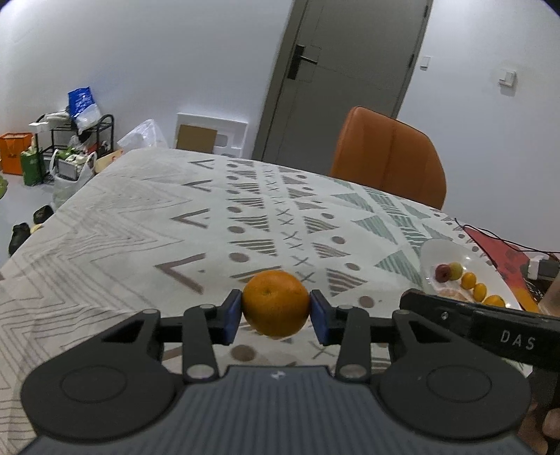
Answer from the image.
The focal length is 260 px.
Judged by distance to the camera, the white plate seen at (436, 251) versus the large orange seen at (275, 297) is farther.
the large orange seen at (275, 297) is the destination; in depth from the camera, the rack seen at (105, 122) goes closer
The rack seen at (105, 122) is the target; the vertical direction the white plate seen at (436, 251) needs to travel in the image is up.
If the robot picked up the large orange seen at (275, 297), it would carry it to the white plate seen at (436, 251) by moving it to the right in the frame.
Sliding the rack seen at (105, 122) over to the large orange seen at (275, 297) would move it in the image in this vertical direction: down.
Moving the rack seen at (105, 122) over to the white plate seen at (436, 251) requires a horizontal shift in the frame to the right.
